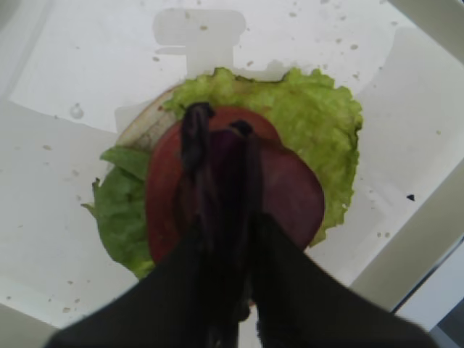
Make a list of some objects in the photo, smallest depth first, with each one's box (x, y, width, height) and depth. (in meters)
- red tomato slice: [146, 107, 134, 155], 0.138 m
- green lettuce leaf: [164, 68, 198, 177], 0.152 m
- bread bun: [116, 87, 60, 65], 0.152 m
- green lettuce leaf: [83, 147, 71, 131], 0.153 m
- white tray: [0, 0, 464, 327], 0.156 m

